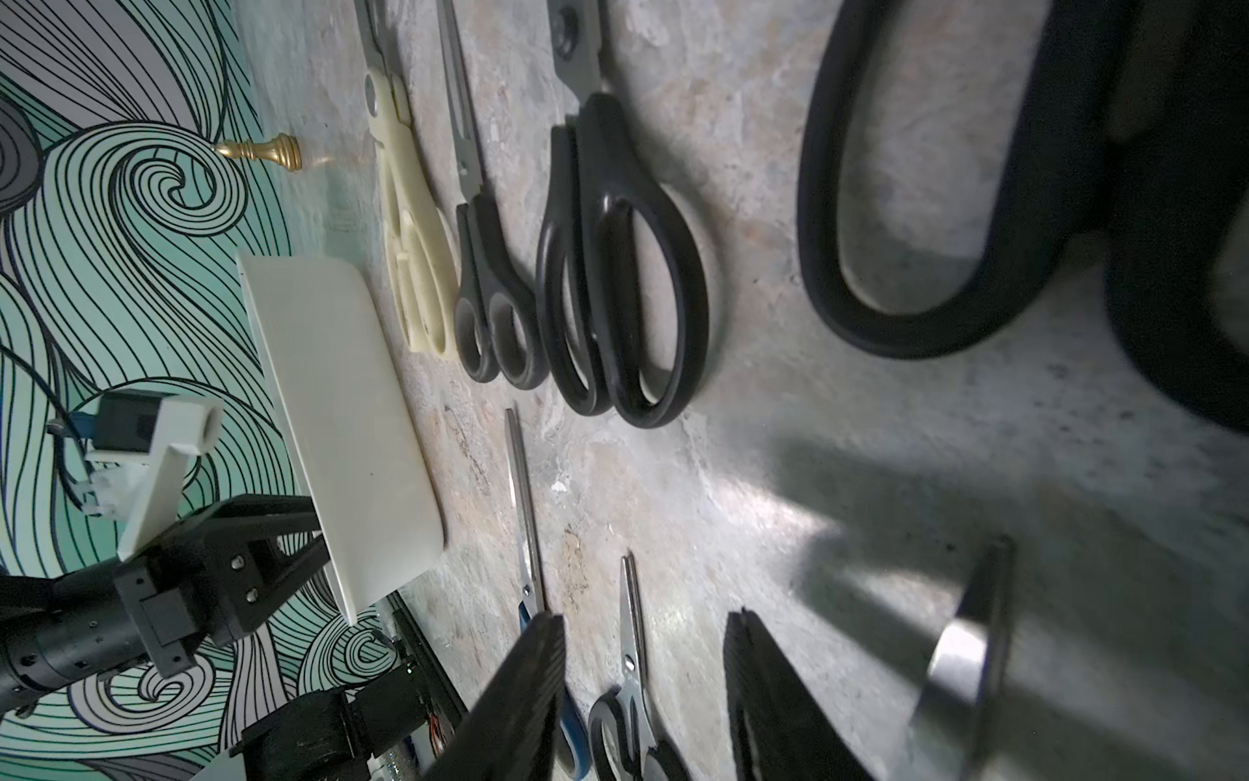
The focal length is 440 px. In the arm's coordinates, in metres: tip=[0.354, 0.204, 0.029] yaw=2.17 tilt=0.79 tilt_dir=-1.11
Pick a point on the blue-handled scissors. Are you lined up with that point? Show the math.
Blue-handled scissors: at (574, 746)
Spot straight below the gripper: (718, 562)
Error right in the picture ≈ -0.066 m
Error up in the picture ≈ -0.139 m
Picture right, in the arm's axes = (cos(yaw), sin(yaw)) = (cos(2.17), sin(2.17)) = (-0.564, 0.826)
Picture up, in the arm's axes = (-sin(yaw), cos(yaw)) = (-0.826, -0.564)
Move = error right * picture right + error up * picture up = -0.066 * (-0.564, 0.826) + (-0.139) * (-0.826, -0.564) = (0.152, 0.024) m
New position = tip + move = (0.354, 0.204) + (0.152, 0.024) = (0.506, 0.228) m
Length of the move = sqrt(0.152^2 + 0.024^2) = 0.154 m
Lined up (within 0.02 m)? 0.154 >= 0.02, so no
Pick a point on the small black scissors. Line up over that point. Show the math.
Small black scissors: at (605, 185)
Spot straight below the gripper: (718, 562)
Error right in the picture ≈ -0.031 m
Error up in the picture ≈ 0.086 m
Picture right, in the arm's axes = (cos(yaw), sin(yaw)) = (cos(2.17), sin(2.17)) = (-0.564, 0.826)
Picture up, in the arm's axes = (-sin(yaw), cos(yaw)) = (-0.826, -0.564)
Move = error right * picture right + error up * picture up = -0.031 * (-0.564, 0.826) + 0.086 * (-0.826, -0.564) = (-0.054, -0.074) m
New position = tip + move = (0.354, 0.204) + (-0.054, -0.074) = (0.300, 0.130) m
Length of the move = sqrt((-0.054)^2 + (-0.074)^2) = 0.092 m
Already lined up (within 0.02 m)? 0.092 >= 0.02, so no
